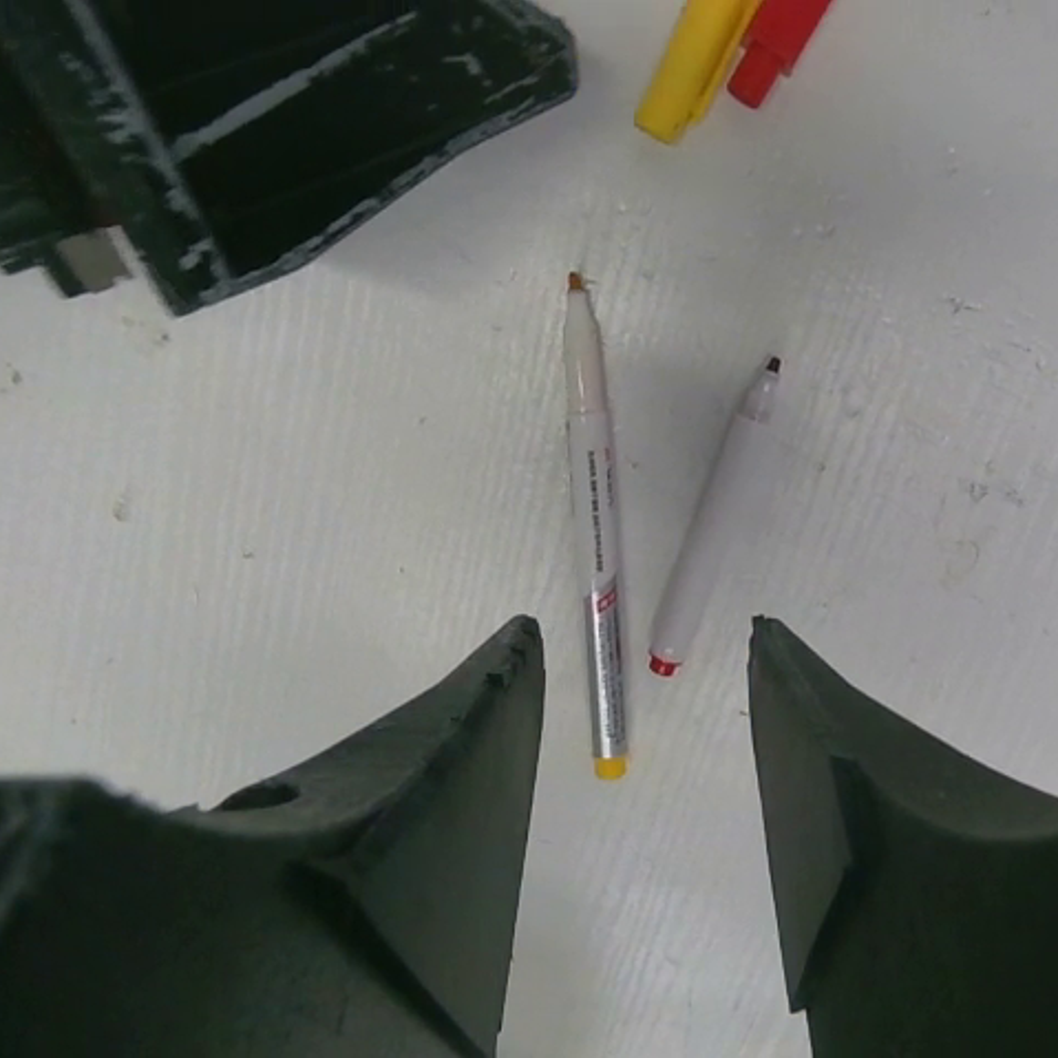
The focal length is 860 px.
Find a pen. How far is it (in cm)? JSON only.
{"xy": [732, 493], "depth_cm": 21.9}
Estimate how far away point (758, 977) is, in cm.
25.8
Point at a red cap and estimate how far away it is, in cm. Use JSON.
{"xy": [763, 62], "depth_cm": 18.8}
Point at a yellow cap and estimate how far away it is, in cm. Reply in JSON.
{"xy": [688, 87], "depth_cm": 19.0}
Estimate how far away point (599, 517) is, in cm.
22.3
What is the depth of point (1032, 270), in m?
0.204
